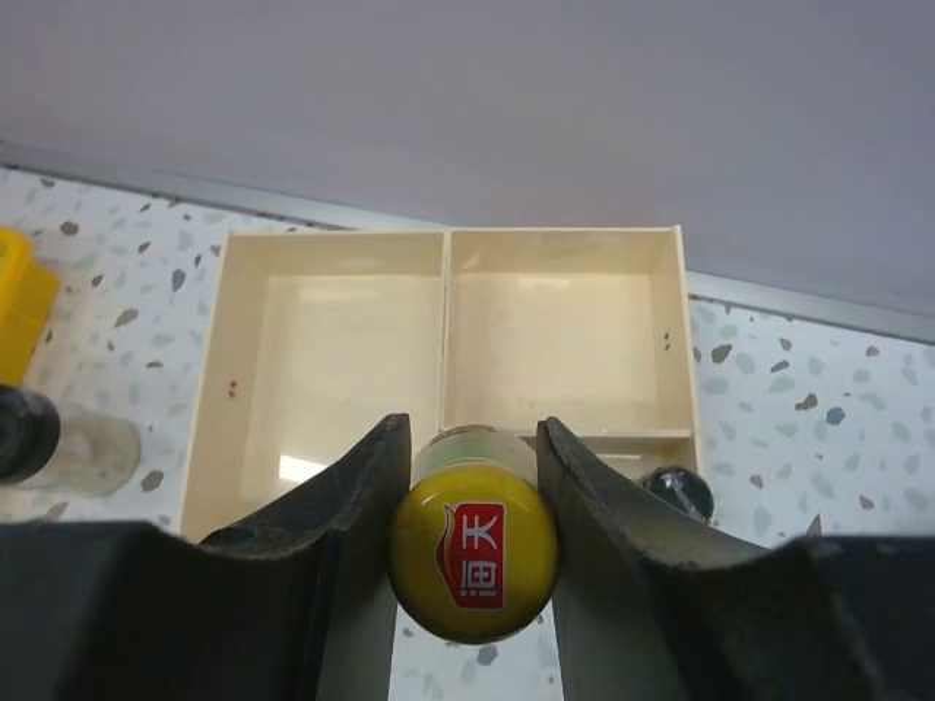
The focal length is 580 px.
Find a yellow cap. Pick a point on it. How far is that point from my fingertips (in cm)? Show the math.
Where the fingertips would meet: at (473, 428), depth: about 14.9 cm
Yellow cap: at (472, 533), depth: about 10.0 cm
Ahead = object depth - fingertip depth = 10.0 - 14.9 = -4.9 cm
Right of the fingertips: about 0.0 cm
Down from the fingertips: about 1.2 cm
Distance = sqrt(ahead^2 + right^2 + down^2) = sqrt((-4.9)^2 + 0.0^2 + 1.2^2) = 5.0 cm
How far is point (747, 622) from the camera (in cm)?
4.0
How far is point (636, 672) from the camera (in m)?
0.06
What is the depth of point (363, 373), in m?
0.46
